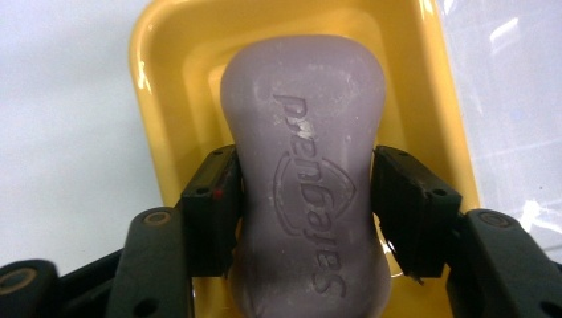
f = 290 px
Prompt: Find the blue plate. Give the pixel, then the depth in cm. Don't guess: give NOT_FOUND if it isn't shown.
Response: NOT_FOUND

Prompt: Let me know the depth of point (290, 229).
Response: Around 7.7 centimetres

Prompt: What distance separates point (304, 21) from the camera?
Response: Around 10.2 centimetres

Prompt: Need depth of the mauve soap bar from the camera. Don't guess: give NOT_FOUND if it isn't shown.
Response: Around 7.6 centimetres

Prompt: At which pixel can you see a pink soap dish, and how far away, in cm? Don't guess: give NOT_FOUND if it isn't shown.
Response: NOT_FOUND

Prompt: Determine whether point (86, 131) or the glossy yellow dish located at (159, 85) is closer to the camera. Don't guess: give NOT_FOUND if it isn't shown.
Response: The glossy yellow dish located at (159, 85)

